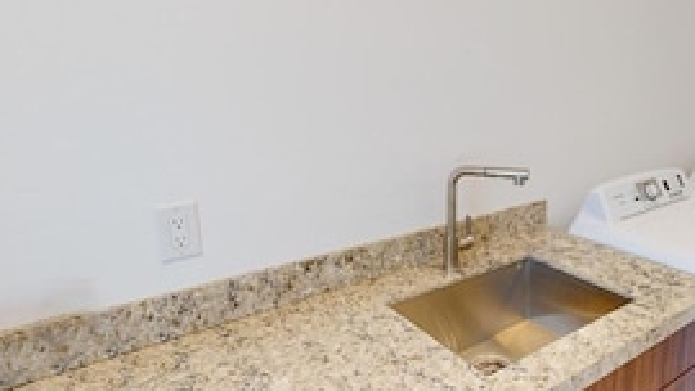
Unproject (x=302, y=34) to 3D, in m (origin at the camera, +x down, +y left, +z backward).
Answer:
(-0.33, 0.07, -1.17)

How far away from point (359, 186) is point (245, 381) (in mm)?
488

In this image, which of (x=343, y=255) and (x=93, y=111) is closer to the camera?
(x=93, y=111)

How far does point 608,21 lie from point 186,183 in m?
1.33

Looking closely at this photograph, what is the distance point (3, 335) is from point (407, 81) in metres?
0.88

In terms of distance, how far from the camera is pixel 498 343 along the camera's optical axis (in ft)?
4.73

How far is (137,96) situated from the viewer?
108cm

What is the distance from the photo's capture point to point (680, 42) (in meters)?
1.82

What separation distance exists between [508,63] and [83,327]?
3.66 feet

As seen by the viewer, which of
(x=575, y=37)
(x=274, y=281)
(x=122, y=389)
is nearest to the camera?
(x=122, y=389)

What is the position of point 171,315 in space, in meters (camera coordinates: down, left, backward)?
(0.22, 0.30, -1.18)

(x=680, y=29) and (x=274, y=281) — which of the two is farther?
(x=680, y=29)

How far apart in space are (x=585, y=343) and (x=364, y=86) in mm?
719

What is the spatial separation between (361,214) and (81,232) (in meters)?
0.54

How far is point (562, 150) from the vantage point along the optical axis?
5.28 feet

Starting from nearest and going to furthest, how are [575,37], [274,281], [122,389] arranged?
[122,389] < [274,281] < [575,37]

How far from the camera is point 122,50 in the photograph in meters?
1.05

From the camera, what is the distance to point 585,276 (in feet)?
4.27

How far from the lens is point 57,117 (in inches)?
40.7

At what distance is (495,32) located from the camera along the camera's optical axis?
1405mm

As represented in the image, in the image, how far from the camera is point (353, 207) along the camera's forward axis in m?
1.32

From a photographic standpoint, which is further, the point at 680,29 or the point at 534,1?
the point at 680,29

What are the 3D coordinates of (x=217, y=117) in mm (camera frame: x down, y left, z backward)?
(-155, 223, -1143)
